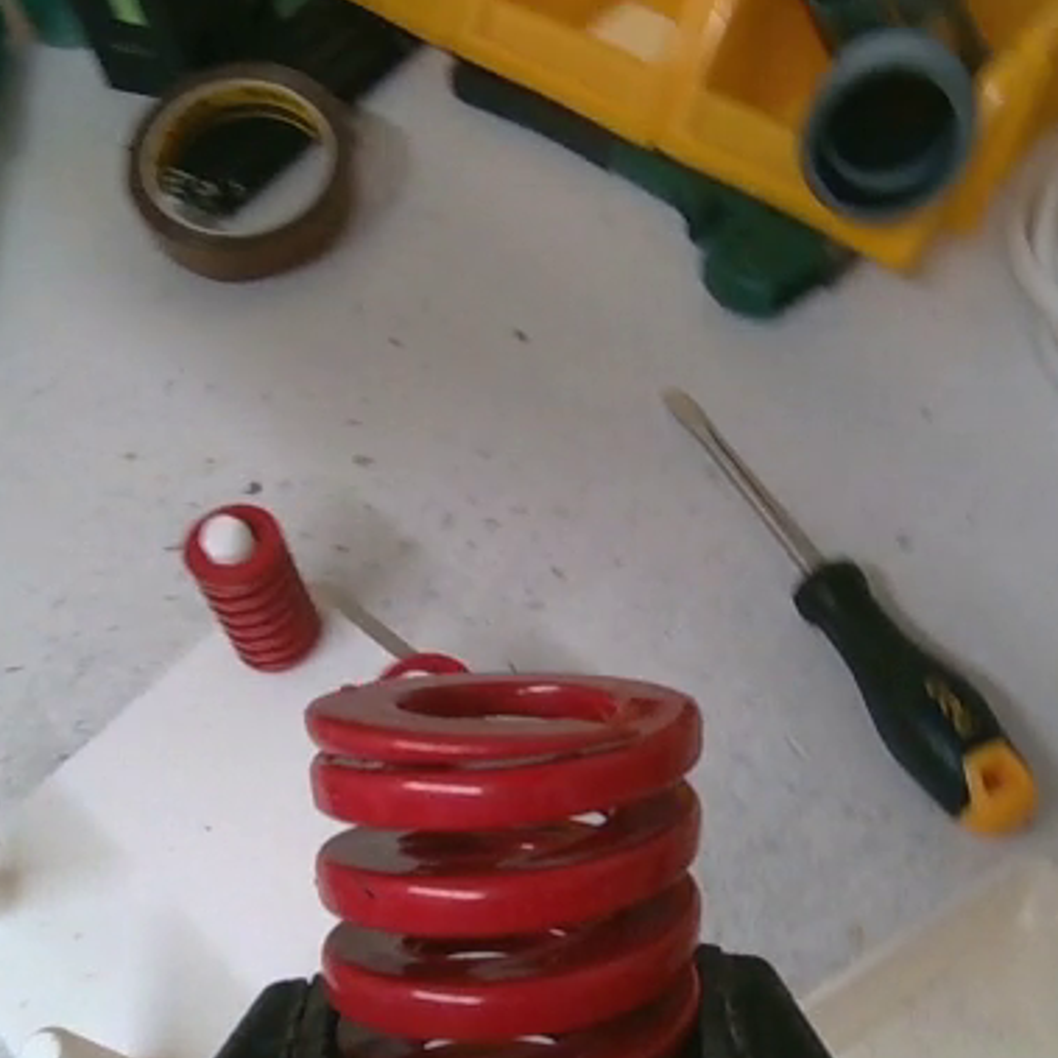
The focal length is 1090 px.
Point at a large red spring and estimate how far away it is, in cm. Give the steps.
Position in the image: (506, 883)
Edge pixels: (333, 999), (696, 999)
Apparent size = 696 - 333 = 363 px
Real size ≈ 2.8 cm
Distance = focal length × real size / apparent size = 1090 × 2.8 / 363 = 8.4 cm
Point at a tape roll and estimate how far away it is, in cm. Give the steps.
Position in the image: (269, 93)
Edge pixels: (129, 173), (350, 173)
Apparent size = 350 - 129 = 221 px
Real size ≈ 9.5 cm
Distance = focal length × real size / apparent size = 1090 × 9.5 / 221 = 46.9 cm
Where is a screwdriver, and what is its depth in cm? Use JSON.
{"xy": [939, 729], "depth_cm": 30.3}
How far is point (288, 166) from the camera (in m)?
0.499
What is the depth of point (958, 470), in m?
0.378
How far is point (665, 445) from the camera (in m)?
0.398
